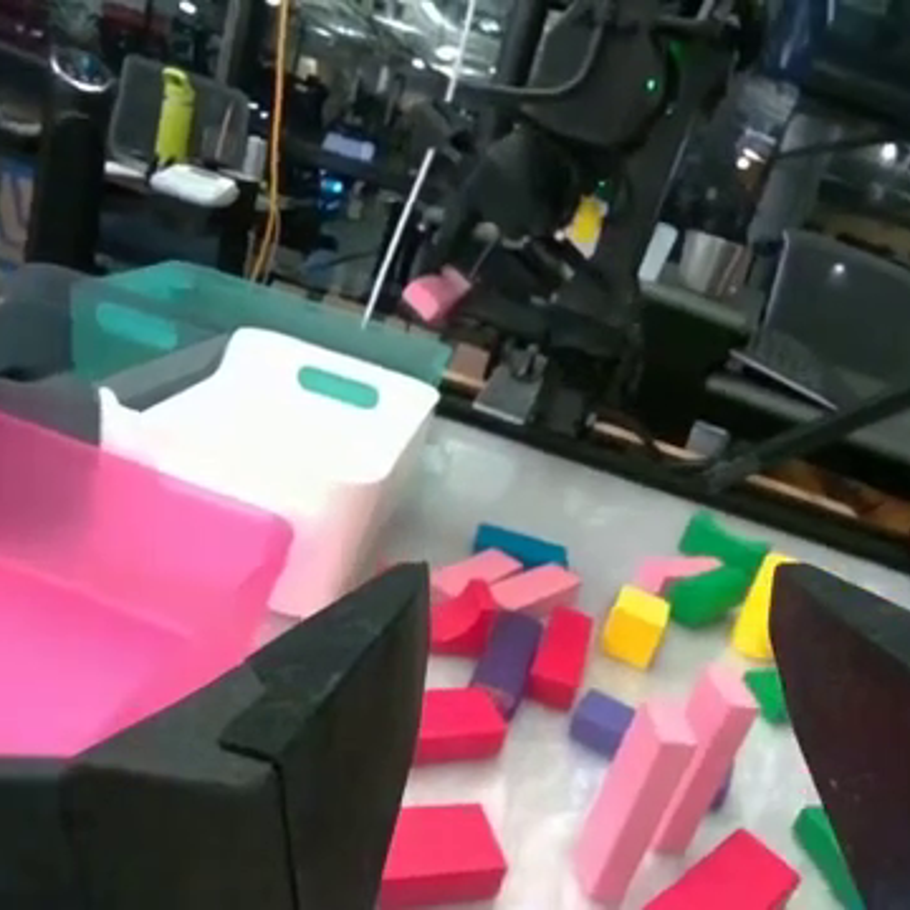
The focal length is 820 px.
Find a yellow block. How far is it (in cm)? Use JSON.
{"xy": [640, 615], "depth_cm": 45.4}
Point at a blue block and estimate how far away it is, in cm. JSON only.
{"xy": [529, 547], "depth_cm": 52.6}
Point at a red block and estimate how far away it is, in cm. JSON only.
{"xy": [443, 863], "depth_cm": 27.3}
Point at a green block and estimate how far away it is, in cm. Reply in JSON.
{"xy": [810, 835], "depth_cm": 36.0}
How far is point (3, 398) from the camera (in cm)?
35.7
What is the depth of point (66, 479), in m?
0.356
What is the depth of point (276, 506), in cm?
37.0
